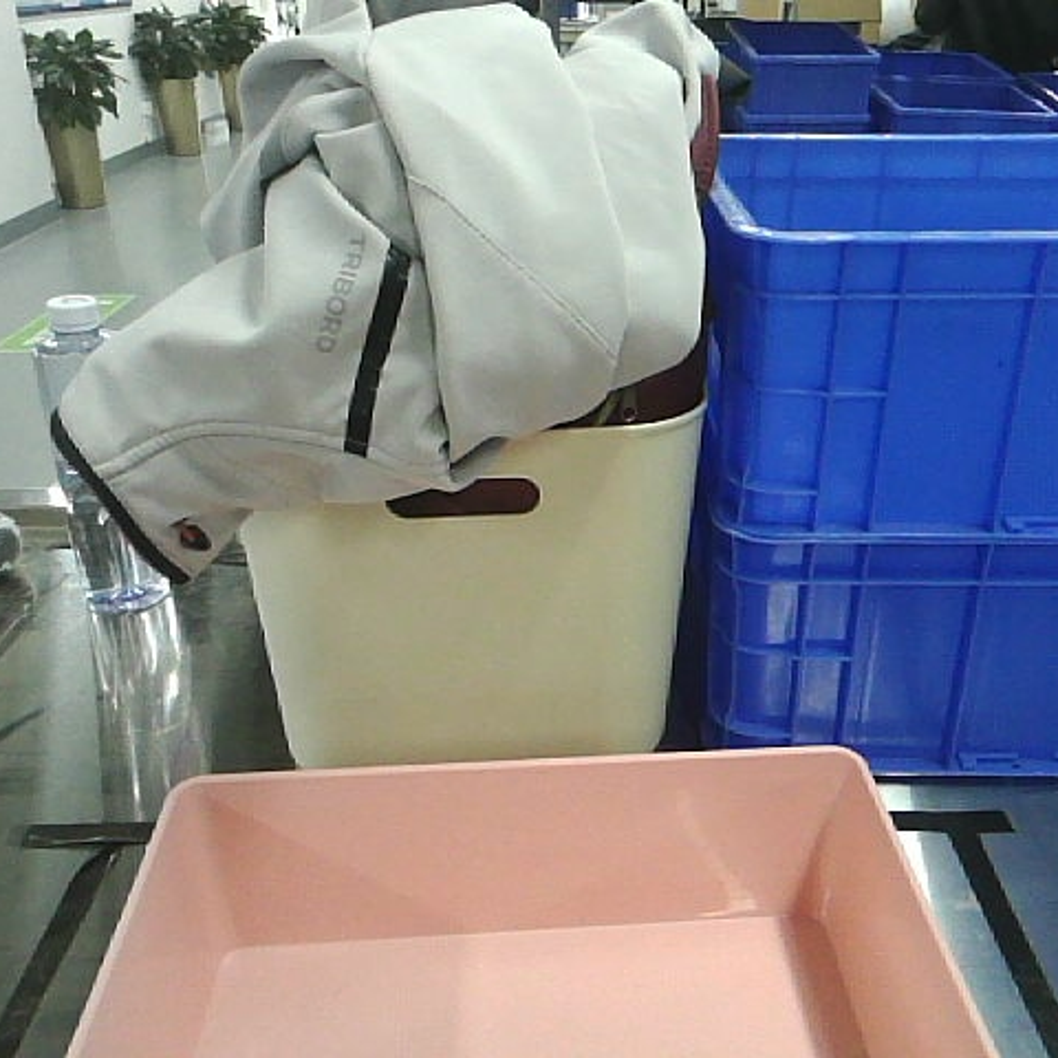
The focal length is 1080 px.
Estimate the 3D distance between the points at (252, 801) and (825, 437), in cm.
33.1
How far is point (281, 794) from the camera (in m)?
0.506
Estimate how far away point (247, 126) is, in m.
0.534
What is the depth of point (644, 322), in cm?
46.2
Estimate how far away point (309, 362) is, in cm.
41.8
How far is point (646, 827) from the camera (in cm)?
52.6
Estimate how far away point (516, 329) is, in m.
0.429
